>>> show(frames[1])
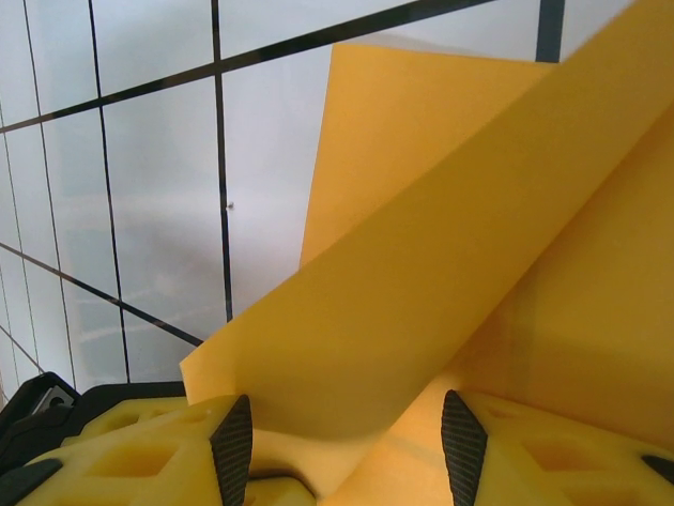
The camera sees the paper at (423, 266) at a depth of 7.4cm.
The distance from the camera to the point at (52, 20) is 22.6cm.
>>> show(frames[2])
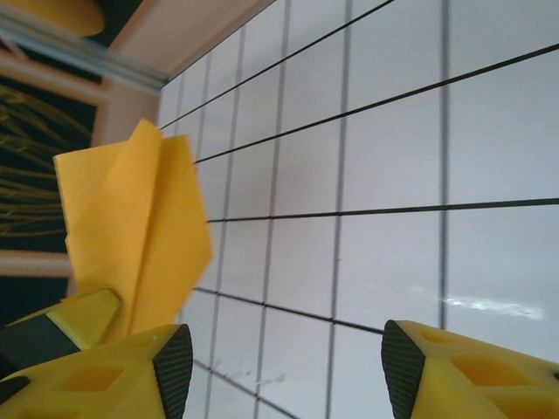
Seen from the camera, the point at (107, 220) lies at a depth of 23.3cm.
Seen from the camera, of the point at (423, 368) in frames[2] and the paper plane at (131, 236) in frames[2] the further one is the paper plane at (131, 236) in frames[2].
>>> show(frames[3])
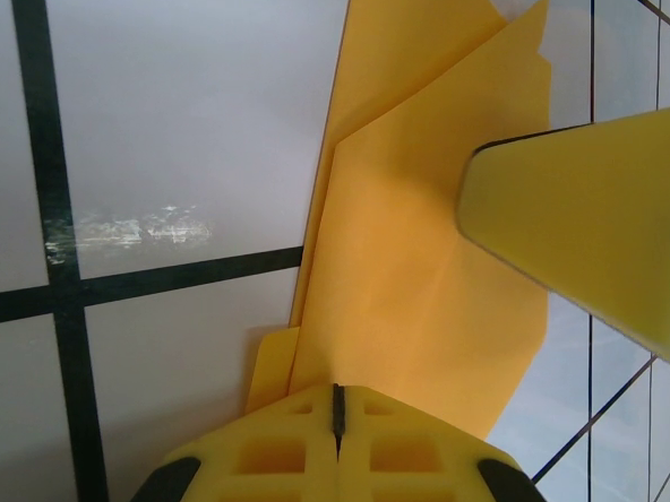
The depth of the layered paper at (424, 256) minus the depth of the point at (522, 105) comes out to -3.1cm.
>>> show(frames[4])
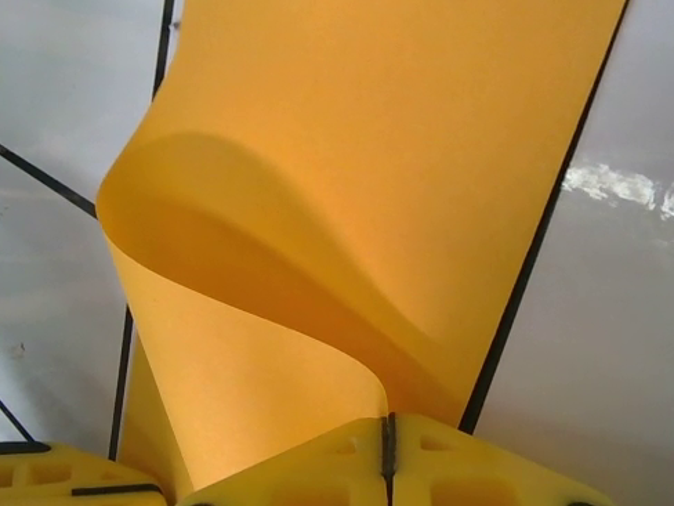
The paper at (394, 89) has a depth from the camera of 9.3cm.
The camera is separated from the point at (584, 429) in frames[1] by 7.0cm.
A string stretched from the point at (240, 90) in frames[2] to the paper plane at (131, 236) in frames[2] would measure 33.2cm.
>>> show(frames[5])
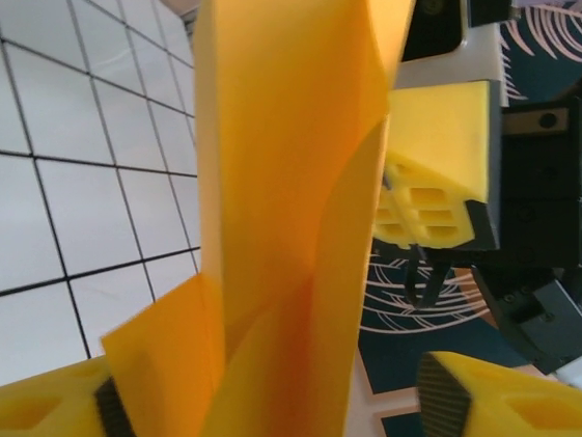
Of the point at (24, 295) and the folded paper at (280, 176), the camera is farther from the point at (24, 295).
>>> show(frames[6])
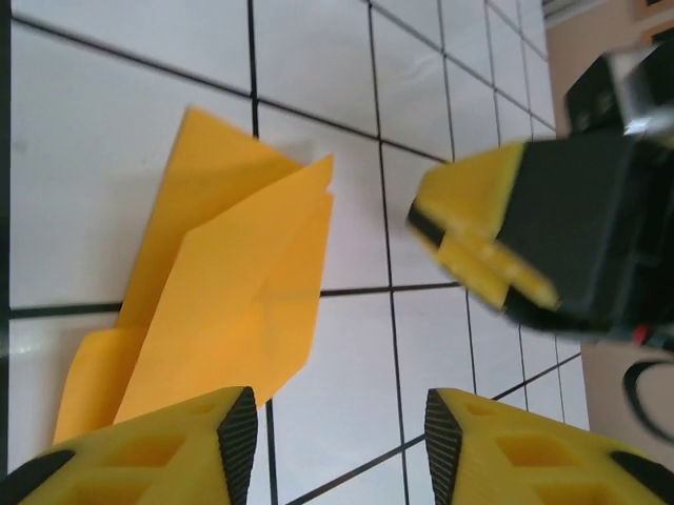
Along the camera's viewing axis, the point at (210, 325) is 17.3cm out.
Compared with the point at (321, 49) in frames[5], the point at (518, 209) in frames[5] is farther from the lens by 7.6cm.
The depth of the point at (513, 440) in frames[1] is 6.7cm.
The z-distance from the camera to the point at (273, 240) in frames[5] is 8.4cm.
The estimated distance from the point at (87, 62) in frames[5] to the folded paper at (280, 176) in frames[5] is 42.4cm.
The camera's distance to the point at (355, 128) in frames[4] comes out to 9.9cm.
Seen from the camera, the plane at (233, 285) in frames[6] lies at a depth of 18.3cm.
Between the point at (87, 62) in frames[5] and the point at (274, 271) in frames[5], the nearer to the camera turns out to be the point at (274, 271) in frames[5].
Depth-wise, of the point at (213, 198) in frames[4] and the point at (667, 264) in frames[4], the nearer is the point at (667, 264) in frames[4].
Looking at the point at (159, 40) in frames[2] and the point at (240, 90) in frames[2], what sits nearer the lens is the point at (240, 90) in frames[2].
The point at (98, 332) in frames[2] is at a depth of 21.5cm.
